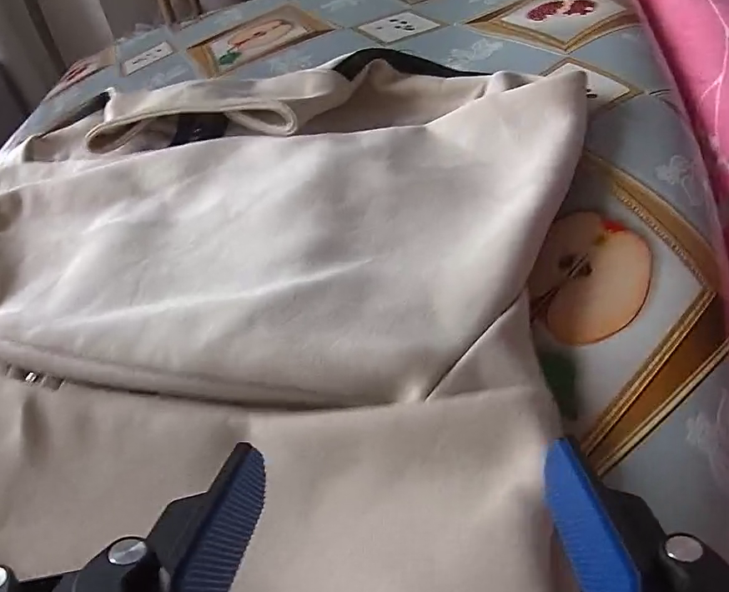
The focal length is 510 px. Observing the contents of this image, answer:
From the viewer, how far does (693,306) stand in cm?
17.1

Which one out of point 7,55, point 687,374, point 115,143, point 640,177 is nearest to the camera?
point 687,374

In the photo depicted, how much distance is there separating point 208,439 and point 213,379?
0.89 inches

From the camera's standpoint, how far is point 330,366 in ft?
0.57

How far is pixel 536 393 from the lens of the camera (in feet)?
0.49

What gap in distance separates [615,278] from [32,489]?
10.26 inches

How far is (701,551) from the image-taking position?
0.06 metres

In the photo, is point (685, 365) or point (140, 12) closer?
point (685, 365)

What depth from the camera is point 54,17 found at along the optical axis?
4.581 ft

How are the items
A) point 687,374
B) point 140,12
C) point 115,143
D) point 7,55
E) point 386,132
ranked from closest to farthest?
1. point 687,374
2. point 386,132
3. point 115,143
4. point 7,55
5. point 140,12

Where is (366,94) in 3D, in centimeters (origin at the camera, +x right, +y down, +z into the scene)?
(0.0, -13.0, 31.3)

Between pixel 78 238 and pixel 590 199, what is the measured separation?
29.0 centimetres

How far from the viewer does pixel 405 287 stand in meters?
0.19

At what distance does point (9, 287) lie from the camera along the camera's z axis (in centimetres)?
27.0

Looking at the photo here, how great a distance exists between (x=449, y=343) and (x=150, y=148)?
0.28m

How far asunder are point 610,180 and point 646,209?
25mm

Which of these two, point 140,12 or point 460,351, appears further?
point 140,12

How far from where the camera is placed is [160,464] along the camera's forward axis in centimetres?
17.4

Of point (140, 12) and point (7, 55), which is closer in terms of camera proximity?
point (7, 55)

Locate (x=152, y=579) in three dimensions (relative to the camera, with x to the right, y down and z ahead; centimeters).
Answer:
(-3.5, 4.4, 6.7)

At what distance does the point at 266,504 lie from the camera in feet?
0.52

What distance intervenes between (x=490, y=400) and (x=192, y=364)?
11.1 centimetres

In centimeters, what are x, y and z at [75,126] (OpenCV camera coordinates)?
(-26.1, -15.4, 39.2)
